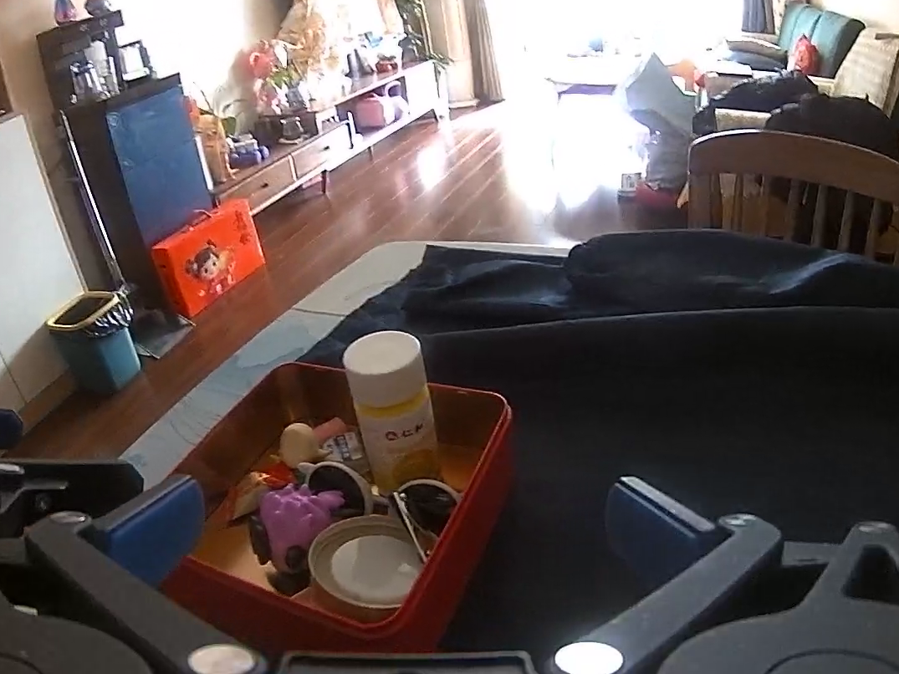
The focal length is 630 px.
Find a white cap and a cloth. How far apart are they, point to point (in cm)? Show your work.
White cap: at (385, 368), depth ≈ 33.7 cm
Cloth: at (813, 391), depth ≈ 39.8 cm
Offset across the image ≈ 31.6 cm
Depth offset = 39.8 - 33.7 = 6.1 cm
Distance = √(offset across the image² + depth offset²) = √(31.6² + 6.1²) = 32.2 cm
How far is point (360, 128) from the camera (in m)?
3.704
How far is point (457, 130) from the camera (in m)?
4.163
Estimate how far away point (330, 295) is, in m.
0.673
